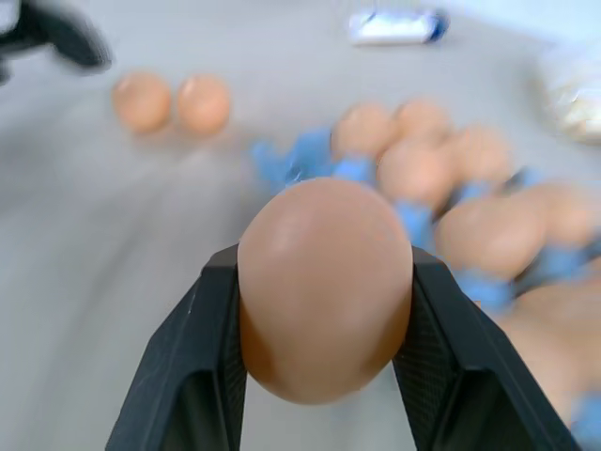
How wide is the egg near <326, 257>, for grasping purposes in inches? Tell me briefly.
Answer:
Approximately 1.3 inches.
